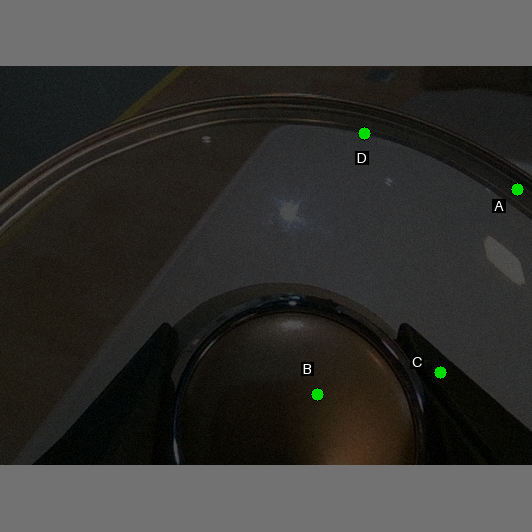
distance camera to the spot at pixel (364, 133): 6.7 inches
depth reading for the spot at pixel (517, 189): 6.3 inches
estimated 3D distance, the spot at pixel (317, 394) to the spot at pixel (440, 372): 0.8 inches
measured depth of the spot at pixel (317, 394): 3.2 inches
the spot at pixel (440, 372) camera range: 3.2 inches
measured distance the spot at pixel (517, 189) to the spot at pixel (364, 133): 2.1 inches
